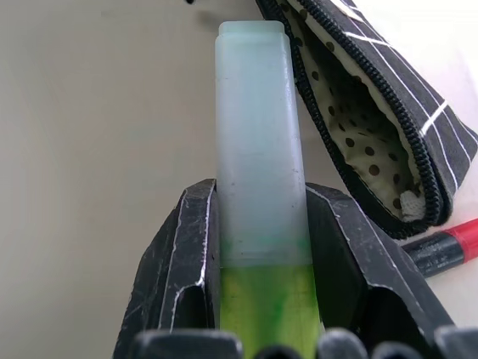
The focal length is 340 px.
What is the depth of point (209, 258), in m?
0.06
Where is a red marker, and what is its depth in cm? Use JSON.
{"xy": [458, 244], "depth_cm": 17.1}
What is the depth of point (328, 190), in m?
0.09
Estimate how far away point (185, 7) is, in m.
0.19
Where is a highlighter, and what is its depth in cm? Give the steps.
Pixel: (254, 156)
Opposite edges: (216, 191), (305, 189)
Span in pixels = √((305 − 216)² + (191 − 189)²) = 89 px
Physical span ≈ 2.3 cm
Depth = focal length × physical span / span in pixels = 340 × 2.3 / 89 = 8.8 cm
